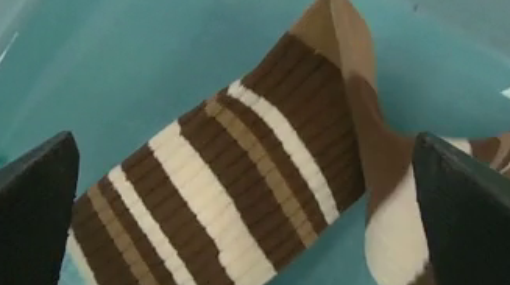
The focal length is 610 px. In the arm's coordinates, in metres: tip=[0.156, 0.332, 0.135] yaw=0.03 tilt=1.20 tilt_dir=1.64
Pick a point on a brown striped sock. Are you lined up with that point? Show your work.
Brown striped sock: at (240, 182)
Spot straight below the gripper: (268, 199)
Error right in the picture ≈ -0.011 m
Error up in the picture ≈ 0.007 m
Picture right, in the arm's axes = (cos(yaw), sin(yaw)) = (cos(0.03), sin(0.03)) = (1.000, 0.030)
Picture up, in the arm's axes = (-sin(yaw), cos(yaw)) = (-0.030, 1.000)
Move = error right · picture right + error up · picture up = -0.011 · (1.000, 0.030) + 0.007 · (-0.030, 1.000) = (-0.011, 0.007) m
Goal = tip + move = (0.156, 0.332) + (-0.011, 0.007) = (0.145, 0.339) m
Length of the move = √((-0.011)² + 0.007²) = 0.013 m
Lined up (within 0.02 m)? 0.013 < 0.02, so yes
